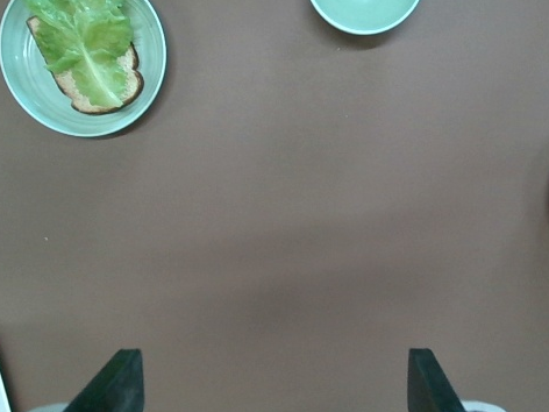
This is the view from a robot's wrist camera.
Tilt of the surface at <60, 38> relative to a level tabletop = 19°
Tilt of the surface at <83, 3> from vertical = 75°
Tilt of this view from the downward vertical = 10°
